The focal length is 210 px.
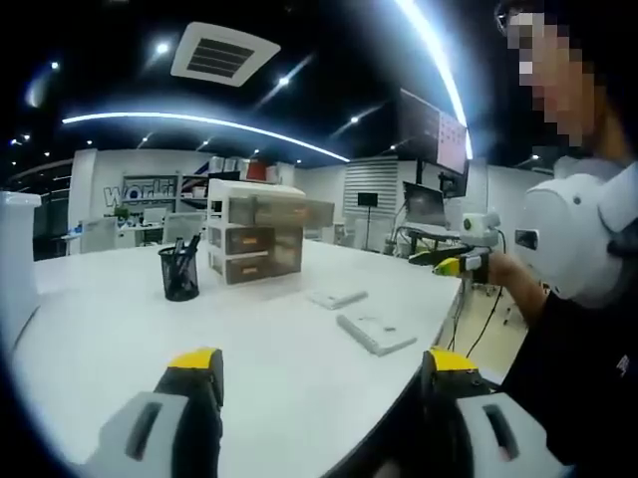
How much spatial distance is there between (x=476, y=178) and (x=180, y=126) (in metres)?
6.317

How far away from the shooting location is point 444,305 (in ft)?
1.376

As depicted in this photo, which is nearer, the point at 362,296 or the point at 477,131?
the point at 362,296

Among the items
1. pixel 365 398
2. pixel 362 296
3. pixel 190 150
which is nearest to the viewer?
pixel 365 398

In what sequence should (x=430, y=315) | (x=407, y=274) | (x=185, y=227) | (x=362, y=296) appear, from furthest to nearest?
(x=185, y=227) > (x=407, y=274) > (x=362, y=296) > (x=430, y=315)

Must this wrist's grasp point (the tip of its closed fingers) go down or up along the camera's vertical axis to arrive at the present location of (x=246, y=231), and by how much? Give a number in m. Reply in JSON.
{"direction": "up", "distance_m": 0.100}

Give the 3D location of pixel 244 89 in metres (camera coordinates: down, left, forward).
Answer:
(-2.420, 1.156, 2.230)

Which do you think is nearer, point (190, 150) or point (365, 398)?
point (365, 398)

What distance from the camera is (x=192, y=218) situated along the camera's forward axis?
182.7cm

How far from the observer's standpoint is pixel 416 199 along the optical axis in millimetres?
1006

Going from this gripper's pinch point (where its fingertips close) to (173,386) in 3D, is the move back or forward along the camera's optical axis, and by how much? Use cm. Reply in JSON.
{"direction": "back", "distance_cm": 6.8}

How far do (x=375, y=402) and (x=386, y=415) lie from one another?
0.020 m

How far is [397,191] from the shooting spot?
190.82 inches

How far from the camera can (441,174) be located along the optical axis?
1.776 metres

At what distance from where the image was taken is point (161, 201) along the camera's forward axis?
3.712 meters

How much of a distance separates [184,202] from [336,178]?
4.050m

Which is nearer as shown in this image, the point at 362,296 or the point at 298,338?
the point at 298,338

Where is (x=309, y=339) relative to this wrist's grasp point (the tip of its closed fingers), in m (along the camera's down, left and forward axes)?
(0.075, 0.018, 0.165)

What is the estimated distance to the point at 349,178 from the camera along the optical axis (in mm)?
5424

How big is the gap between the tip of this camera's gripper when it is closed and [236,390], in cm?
13.6

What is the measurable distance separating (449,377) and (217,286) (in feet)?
1.613

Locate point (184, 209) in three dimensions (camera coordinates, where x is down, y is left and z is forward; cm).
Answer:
(-103.8, 328.2, 413.5)

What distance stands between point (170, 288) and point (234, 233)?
0.608 ft

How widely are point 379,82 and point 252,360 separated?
3229mm

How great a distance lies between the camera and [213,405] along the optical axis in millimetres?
60

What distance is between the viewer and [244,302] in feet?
1.275

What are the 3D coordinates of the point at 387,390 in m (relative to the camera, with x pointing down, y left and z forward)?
(0.151, -0.070, 0.187)
